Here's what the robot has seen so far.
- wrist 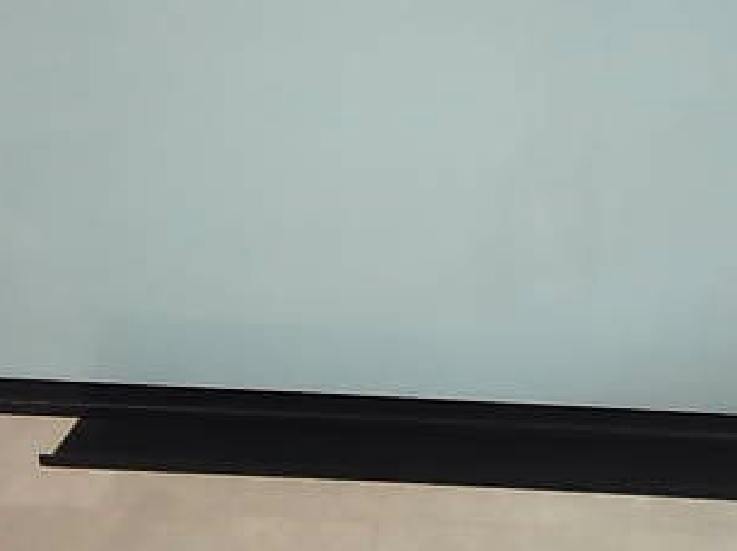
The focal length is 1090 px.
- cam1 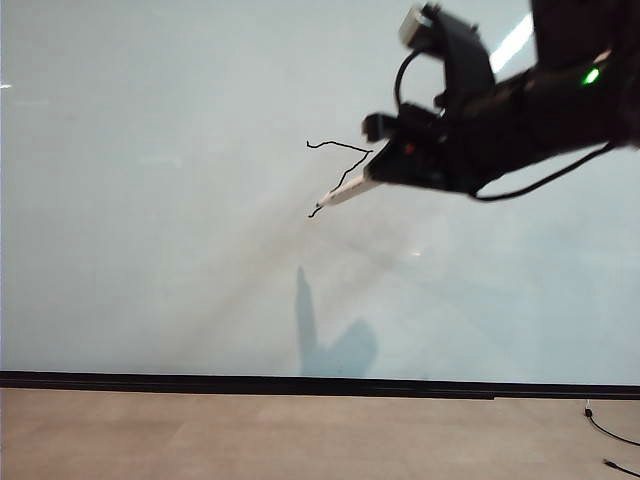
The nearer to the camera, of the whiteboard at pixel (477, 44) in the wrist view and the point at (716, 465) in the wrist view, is the whiteboard at pixel (477, 44) in the wrist view.
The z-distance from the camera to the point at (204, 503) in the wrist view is 373 millimeters.
